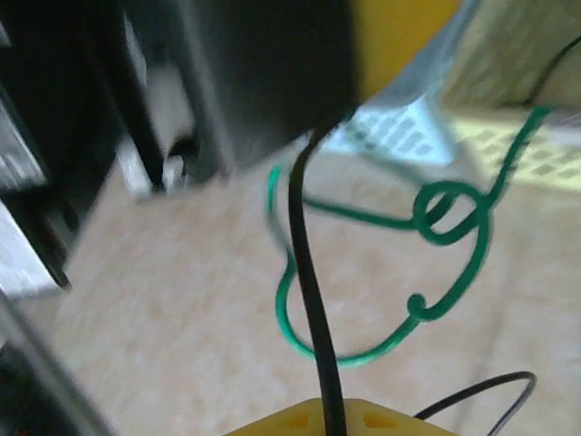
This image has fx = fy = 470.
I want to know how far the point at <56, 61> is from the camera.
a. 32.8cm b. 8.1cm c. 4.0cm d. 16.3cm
b
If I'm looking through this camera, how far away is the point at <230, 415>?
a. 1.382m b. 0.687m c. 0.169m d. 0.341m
d
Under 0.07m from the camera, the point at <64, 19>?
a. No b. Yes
a
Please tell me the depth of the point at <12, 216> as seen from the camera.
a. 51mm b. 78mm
b
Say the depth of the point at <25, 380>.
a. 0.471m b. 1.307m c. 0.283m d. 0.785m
a
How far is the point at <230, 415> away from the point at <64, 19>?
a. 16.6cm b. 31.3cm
b
